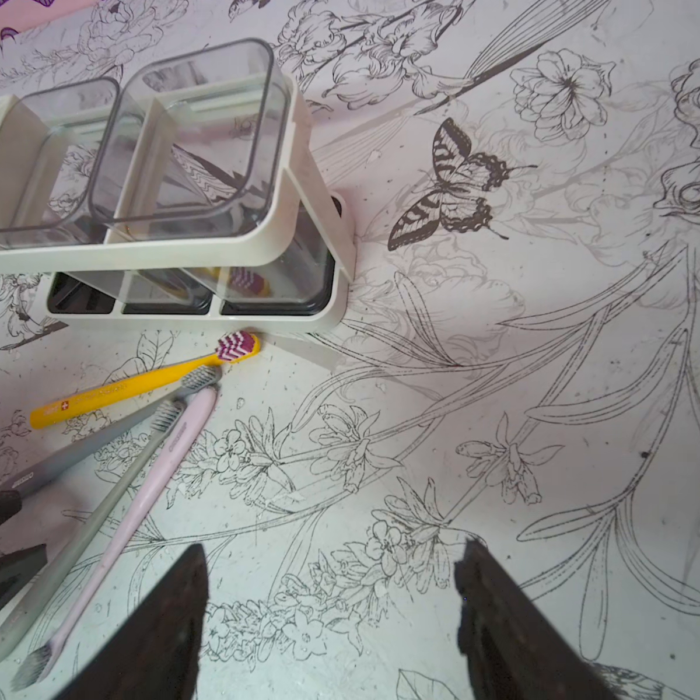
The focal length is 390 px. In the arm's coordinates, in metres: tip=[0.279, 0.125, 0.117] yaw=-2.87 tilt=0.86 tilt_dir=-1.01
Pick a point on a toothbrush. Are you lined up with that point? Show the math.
Toothbrush: at (238, 346)
Going straight down, the gripper lands at: (405, 533)
Offset right in the image ≈ -0.090 m
Offset up in the image ≈ 0.094 m
Image right, in the arm's axes = (cos(yaw), sin(yaw)) = (cos(-2.87), sin(-2.87)) = (-0.963, -0.268)
Image up, in the arm's axes = (-sin(yaw), cos(yaw)) = (0.268, -0.963)
Move = offset right × image right + offset up × image up = -0.090 × (-0.963, -0.268) + 0.094 × (0.268, -0.963) = (0.112, -0.066) m
Goal = tip + move = (0.279, 0.125) + (0.112, -0.066) = (0.391, 0.059) m
Length of the move = √(0.112² + (-0.066)²) = 0.130 m
Lined up (within 0.02 m)? 0.130 ≥ 0.02, so no
